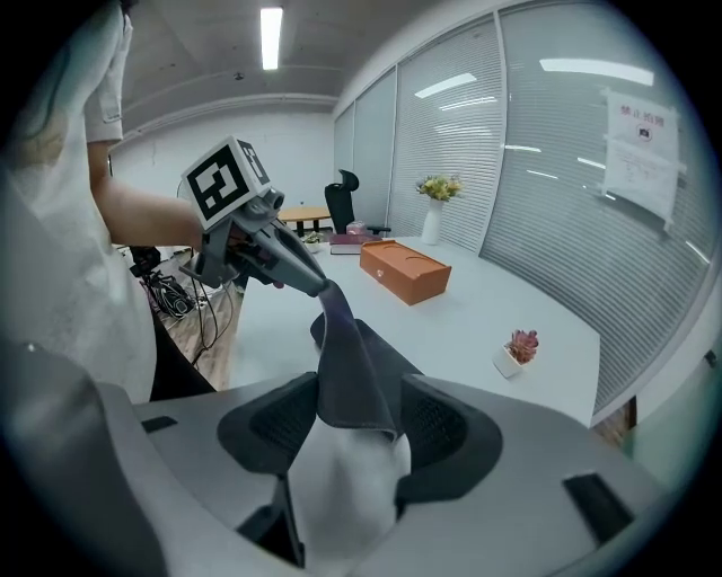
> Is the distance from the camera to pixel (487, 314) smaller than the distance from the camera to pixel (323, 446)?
Nope.
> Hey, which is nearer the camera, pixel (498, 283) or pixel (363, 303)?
pixel (363, 303)
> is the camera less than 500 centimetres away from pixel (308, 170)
Yep.
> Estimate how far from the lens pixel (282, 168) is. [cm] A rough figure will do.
272
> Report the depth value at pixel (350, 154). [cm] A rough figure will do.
219
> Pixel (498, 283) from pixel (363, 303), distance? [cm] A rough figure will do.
52
